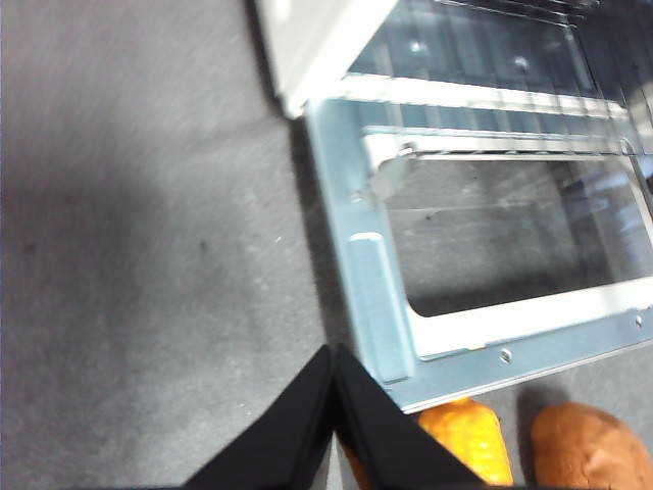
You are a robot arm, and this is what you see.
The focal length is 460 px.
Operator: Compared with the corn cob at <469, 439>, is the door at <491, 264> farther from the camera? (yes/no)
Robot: Yes
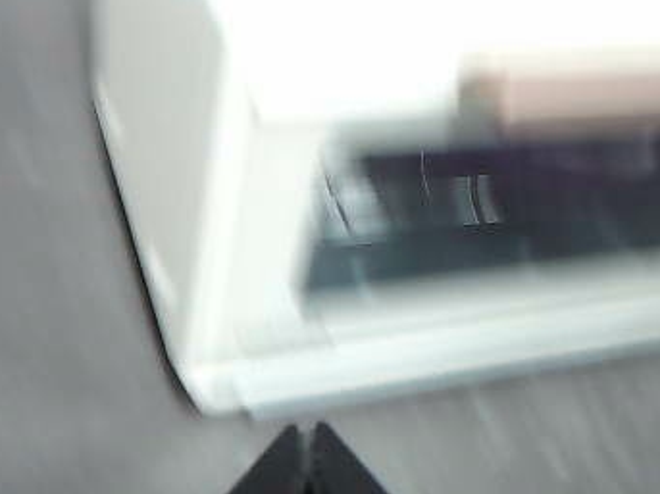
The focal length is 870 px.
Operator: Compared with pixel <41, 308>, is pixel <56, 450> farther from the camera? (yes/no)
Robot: No
